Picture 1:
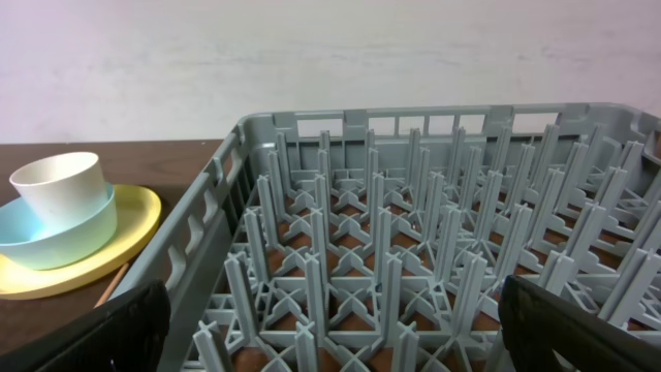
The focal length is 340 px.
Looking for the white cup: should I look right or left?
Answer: left
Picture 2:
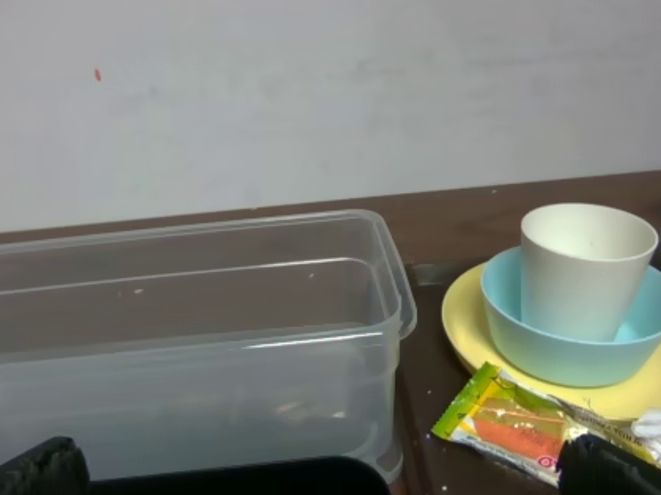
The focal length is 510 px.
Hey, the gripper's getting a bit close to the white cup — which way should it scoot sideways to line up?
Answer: right
